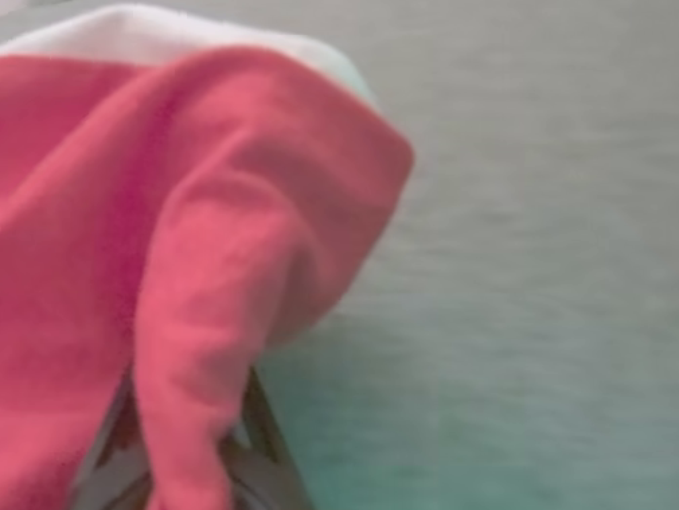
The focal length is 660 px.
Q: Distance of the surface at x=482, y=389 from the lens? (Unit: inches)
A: Close to 5.0 inches.
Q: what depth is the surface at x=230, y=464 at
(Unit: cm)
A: Estimated at 7.4 centimeters.
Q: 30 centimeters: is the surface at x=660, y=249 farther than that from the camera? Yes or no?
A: no
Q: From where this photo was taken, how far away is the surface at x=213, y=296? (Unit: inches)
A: Maybe 3.1 inches.
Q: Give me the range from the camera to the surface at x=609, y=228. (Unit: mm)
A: Close to 155 millimeters.
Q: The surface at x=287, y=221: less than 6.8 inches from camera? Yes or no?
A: yes
